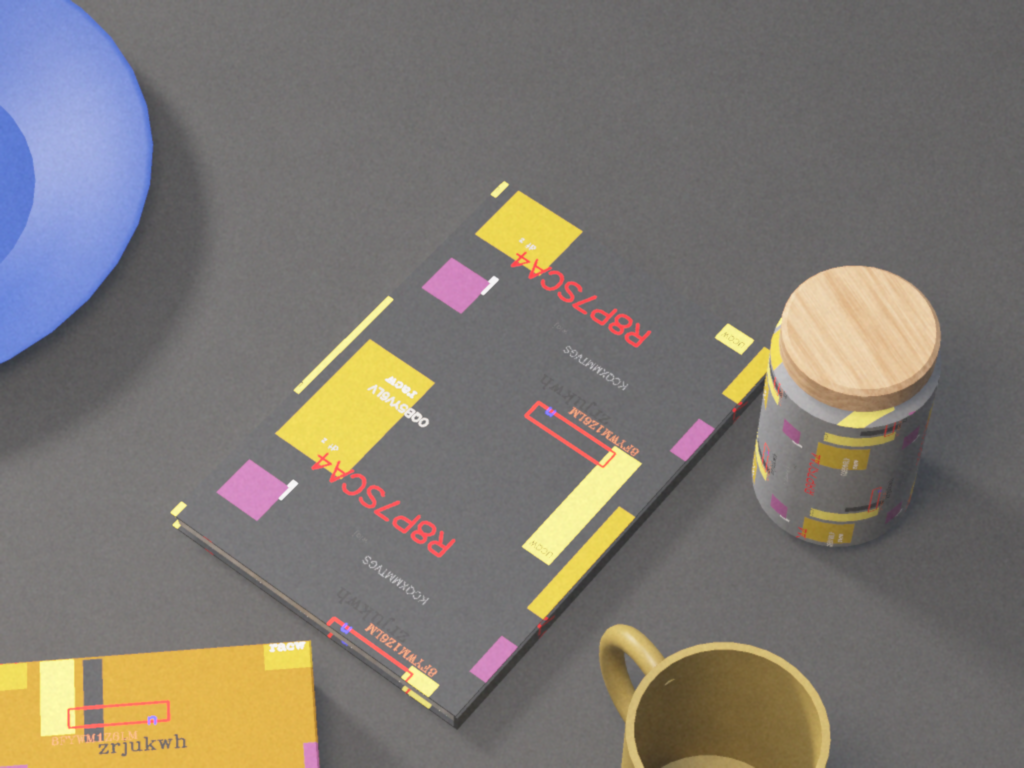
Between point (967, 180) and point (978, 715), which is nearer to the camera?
point (978, 715)

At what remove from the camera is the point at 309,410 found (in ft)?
4.256

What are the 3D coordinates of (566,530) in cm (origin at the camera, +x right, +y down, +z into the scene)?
(2.3, 6.1, 126.6)

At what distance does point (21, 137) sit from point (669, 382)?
12.56 inches

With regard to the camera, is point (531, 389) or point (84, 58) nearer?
point (531, 389)

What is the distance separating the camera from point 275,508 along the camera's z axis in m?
1.270

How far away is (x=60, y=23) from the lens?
1.402 m

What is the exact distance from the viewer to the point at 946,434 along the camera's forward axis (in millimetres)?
1309

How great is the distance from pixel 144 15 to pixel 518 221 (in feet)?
0.708

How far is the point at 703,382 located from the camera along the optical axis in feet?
4.293

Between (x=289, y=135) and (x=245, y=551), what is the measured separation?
227 millimetres

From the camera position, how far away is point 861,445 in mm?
1206

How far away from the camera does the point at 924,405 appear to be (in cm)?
120.4

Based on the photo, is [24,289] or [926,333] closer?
[926,333]

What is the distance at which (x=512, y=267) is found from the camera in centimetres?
134.1

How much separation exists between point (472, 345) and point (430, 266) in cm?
4.6

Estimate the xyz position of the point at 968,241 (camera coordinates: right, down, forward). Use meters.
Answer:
(0.204, -0.064, 1.366)
